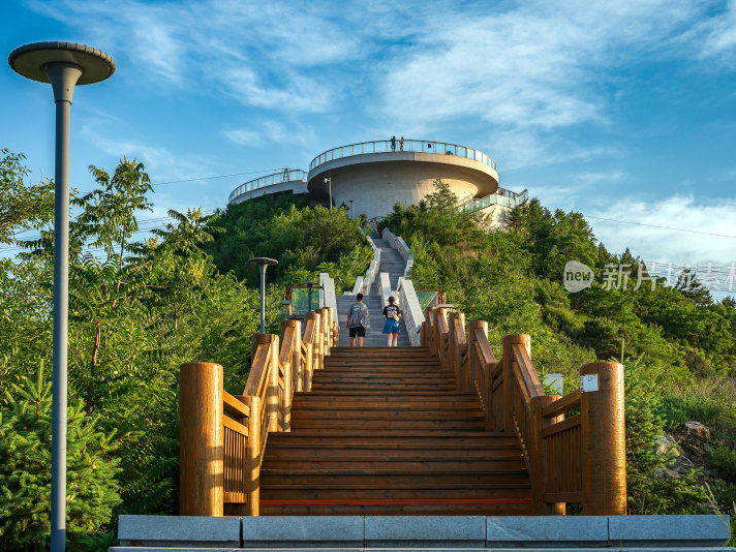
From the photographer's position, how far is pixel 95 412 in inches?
283

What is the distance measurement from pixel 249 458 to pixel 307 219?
37.0 m

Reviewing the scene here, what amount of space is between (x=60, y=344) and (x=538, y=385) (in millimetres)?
4321

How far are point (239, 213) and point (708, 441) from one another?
4805 centimetres

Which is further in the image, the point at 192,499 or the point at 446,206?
the point at 446,206

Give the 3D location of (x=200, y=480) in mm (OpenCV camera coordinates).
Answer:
(-1159, 1409, 5011)

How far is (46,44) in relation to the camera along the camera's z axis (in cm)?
508

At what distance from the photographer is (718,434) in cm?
1087

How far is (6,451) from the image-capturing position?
17.8 ft

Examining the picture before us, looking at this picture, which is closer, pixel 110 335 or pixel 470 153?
pixel 110 335

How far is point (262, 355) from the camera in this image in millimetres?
7295

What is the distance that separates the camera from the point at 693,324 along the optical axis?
120ft

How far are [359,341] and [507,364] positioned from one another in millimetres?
8216

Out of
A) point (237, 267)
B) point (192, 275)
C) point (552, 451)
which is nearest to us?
point (552, 451)

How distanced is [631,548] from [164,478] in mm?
4035

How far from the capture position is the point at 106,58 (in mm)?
5292

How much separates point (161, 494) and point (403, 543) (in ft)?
8.19

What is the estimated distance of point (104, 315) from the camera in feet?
25.3

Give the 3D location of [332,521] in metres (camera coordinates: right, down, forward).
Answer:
(-0.22, 1.49, 4.39)

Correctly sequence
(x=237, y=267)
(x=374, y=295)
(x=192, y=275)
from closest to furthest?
(x=192, y=275) < (x=374, y=295) < (x=237, y=267)

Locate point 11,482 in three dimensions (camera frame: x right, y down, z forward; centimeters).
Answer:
(-260, 150, 532)

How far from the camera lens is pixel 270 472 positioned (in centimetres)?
696

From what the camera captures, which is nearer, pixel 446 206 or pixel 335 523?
pixel 335 523
